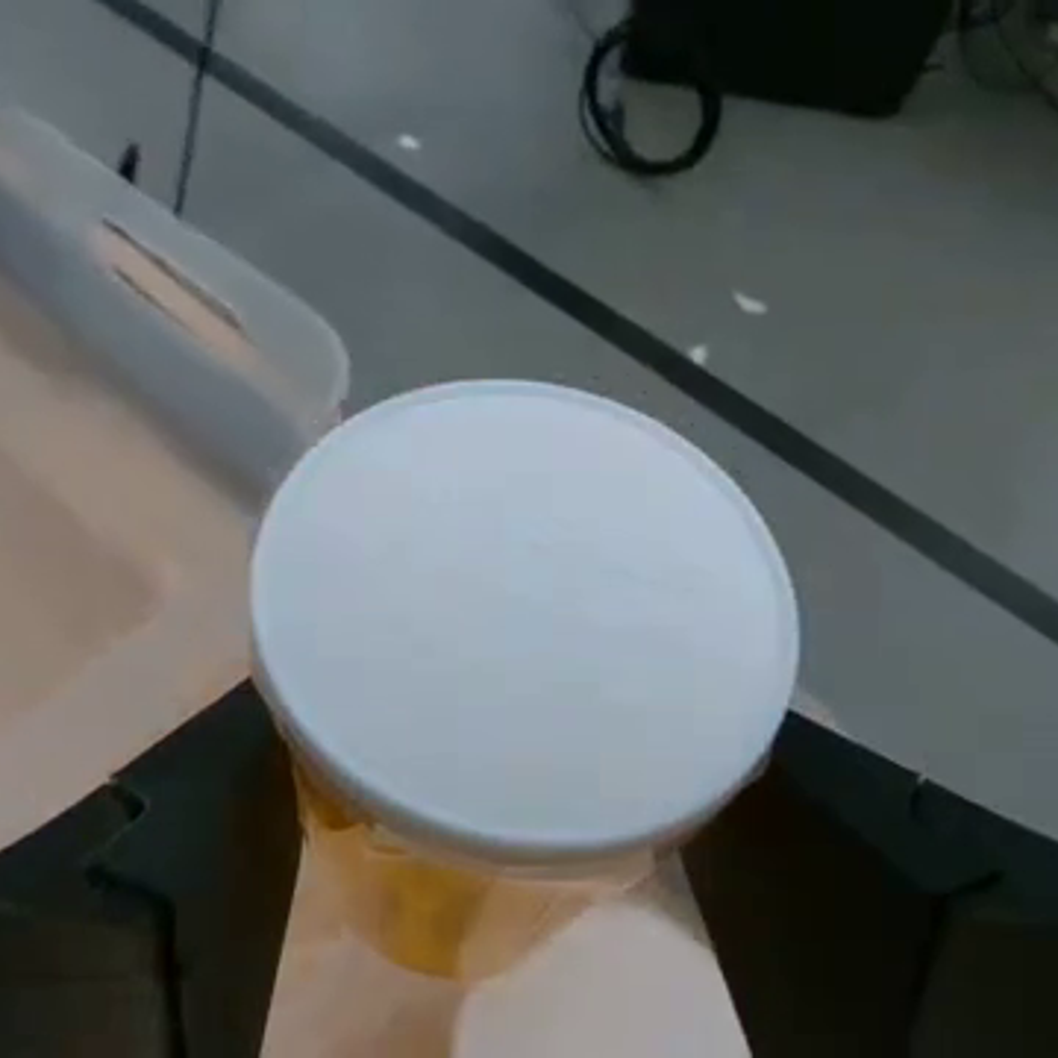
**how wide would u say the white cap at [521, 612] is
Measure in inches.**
1.8 in.

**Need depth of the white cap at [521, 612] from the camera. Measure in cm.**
7.7 cm.

